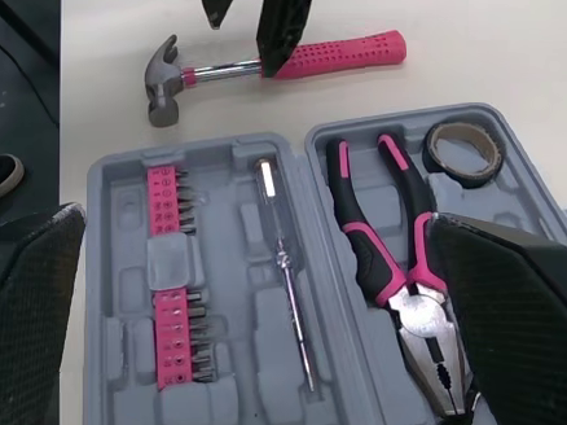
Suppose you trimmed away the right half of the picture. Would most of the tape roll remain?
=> No.
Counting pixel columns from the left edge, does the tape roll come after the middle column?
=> Yes.
